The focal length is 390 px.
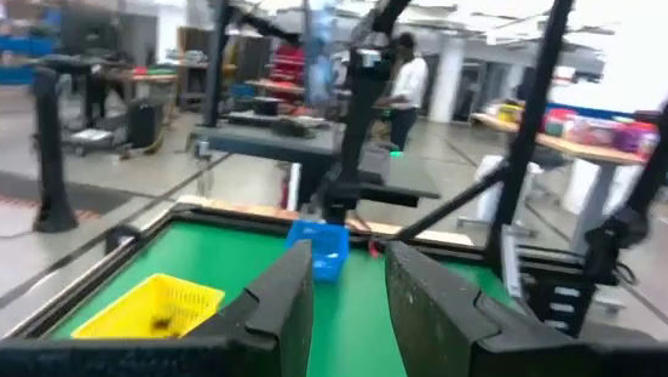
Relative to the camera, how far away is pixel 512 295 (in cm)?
76.9

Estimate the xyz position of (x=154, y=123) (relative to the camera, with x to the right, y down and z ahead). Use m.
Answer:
(-1.892, -0.686, 4.027)

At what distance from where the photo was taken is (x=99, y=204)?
2.863 m

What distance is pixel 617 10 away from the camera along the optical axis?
361.7 centimetres

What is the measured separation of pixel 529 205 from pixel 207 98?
3831 millimetres

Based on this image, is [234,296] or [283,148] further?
[283,148]

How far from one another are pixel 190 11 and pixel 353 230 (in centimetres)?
486.7

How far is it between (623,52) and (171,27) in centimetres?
477.7

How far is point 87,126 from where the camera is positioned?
403.9 centimetres

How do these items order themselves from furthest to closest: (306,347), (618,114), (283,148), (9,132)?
(9,132)
(618,114)
(283,148)
(306,347)

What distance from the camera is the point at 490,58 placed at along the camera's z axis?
4.771m

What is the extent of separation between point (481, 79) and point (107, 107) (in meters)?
4.417

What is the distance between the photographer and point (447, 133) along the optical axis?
512.2cm

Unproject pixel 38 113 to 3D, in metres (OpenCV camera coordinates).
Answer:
(-1.799, -0.456, 2.279)

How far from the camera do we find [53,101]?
230.9 cm

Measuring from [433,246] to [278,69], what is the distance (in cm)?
526.2

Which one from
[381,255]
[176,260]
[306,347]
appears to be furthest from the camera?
[381,255]

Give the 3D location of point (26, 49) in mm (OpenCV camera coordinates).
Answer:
(-3448, -1558, 4188)

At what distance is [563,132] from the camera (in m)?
2.273

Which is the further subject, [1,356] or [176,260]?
[176,260]

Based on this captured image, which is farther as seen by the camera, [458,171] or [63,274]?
[458,171]

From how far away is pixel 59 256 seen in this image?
7.030 feet

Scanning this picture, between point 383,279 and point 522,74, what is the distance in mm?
4807
